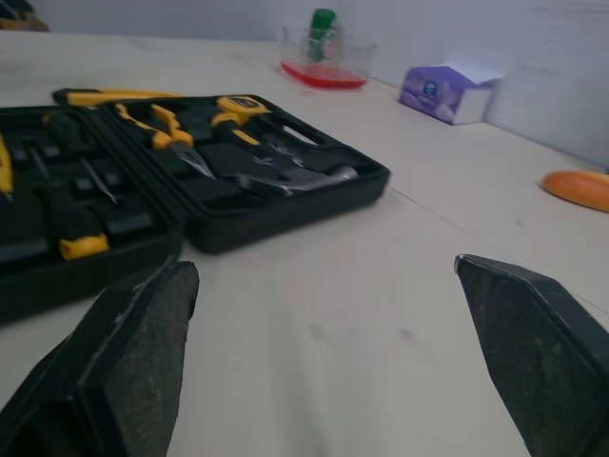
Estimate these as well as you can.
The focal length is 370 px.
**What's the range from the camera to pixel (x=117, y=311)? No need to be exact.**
7 centimetres.

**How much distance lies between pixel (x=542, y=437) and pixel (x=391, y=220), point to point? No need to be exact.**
24 centimetres.

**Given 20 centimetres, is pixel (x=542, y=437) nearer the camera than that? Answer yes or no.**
Yes.

